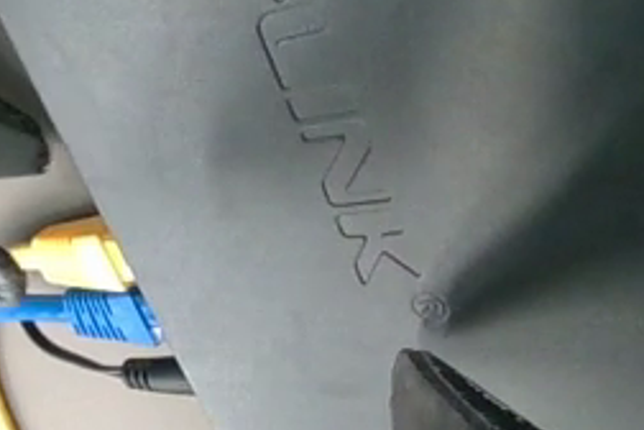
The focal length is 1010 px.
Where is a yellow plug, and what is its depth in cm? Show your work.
Position in the image: (77, 252)
Opposite edges: (53, 226), (84, 287)
Size in the image = sqrt((84 - 53)**2 + (287 - 226)**2) = 68 px
True size ~ 1.4 cm
Depth = focal length * true size / size in the image = 1010 * 1.4 / 68 = 20.8 cm
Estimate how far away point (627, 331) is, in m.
0.14
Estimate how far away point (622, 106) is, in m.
0.12
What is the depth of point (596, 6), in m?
0.11
